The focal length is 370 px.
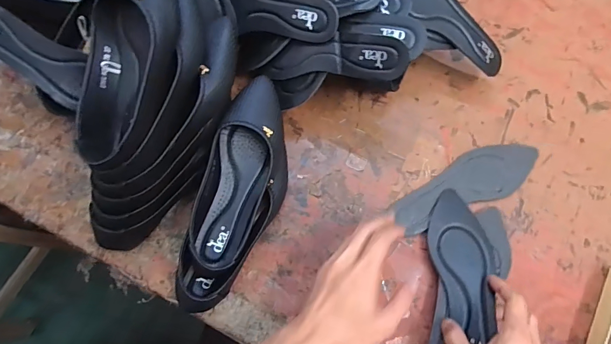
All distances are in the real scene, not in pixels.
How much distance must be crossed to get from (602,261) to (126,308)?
1.26 m

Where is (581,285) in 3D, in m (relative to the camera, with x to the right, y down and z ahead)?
(0.364, 0.150, 0.485)

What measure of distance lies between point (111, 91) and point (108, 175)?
9.8 centimetres

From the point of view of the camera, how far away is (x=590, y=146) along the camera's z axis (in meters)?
0.55

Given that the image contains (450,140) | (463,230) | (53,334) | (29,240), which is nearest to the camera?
(463,230)

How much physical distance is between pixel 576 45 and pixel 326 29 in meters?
0.45

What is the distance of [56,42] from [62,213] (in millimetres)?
222

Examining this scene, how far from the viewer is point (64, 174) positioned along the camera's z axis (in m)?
0.50

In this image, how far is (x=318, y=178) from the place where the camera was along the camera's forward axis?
51.5cm

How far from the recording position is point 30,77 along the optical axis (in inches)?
18.36

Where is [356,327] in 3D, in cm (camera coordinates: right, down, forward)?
(4.8, 14.5, 34.5)

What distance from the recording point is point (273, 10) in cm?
46.9

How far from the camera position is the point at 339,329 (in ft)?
1.13

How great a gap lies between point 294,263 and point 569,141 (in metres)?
0.45

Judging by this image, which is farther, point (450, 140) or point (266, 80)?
point (450, 140)

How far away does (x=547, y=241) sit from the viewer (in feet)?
1.64

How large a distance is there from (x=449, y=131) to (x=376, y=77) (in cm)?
17.5

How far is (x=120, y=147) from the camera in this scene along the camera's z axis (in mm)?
352

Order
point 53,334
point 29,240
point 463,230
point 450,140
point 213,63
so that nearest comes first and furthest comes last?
point 213,63 → point 463,230 → point 450,140 → point 29,240 → point 53,334

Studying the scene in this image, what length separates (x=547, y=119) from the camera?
55.9cm

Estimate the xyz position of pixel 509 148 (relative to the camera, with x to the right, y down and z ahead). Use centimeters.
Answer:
(29.4, -3.4, 52.9)

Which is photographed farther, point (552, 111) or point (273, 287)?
point (552, 111)

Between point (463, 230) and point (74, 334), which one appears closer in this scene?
point (463, 230)
